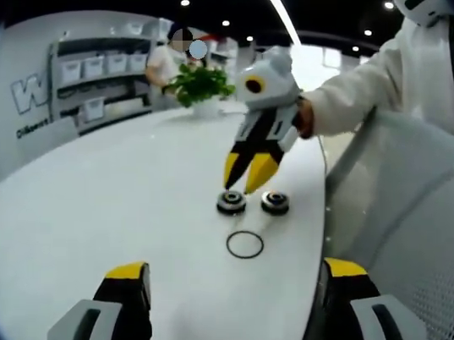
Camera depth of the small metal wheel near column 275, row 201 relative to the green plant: closer.
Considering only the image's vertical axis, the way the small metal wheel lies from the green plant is down.
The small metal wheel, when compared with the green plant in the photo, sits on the right.
